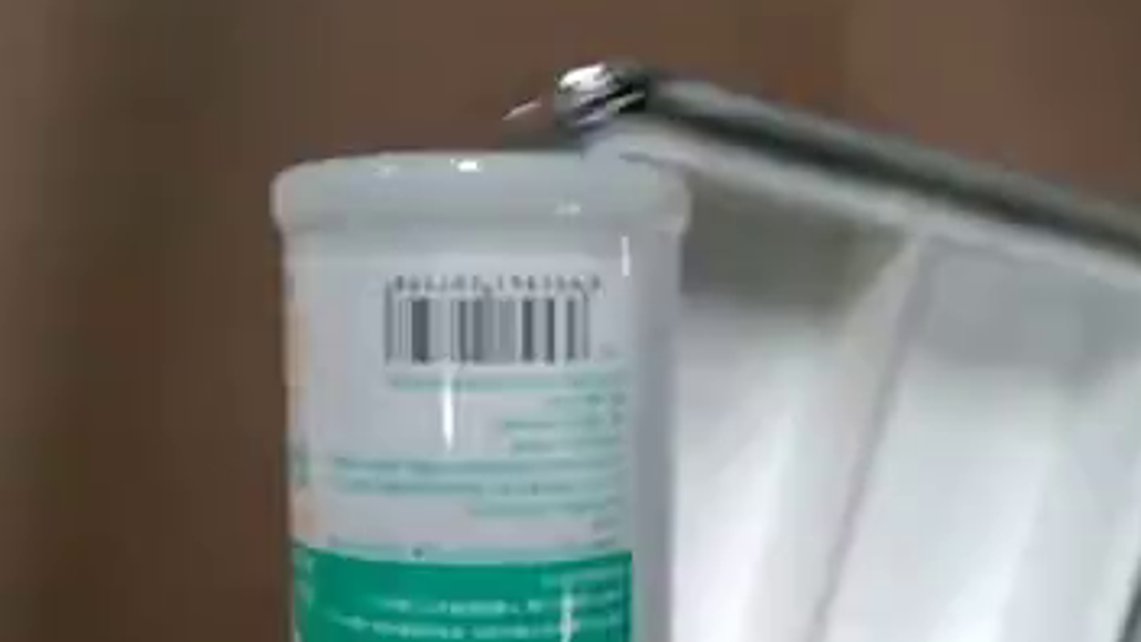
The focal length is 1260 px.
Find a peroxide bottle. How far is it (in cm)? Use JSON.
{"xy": [478, 299], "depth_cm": 12.3}
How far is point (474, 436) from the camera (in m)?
0.125
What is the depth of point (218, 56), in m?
0.331
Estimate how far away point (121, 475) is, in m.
0.346
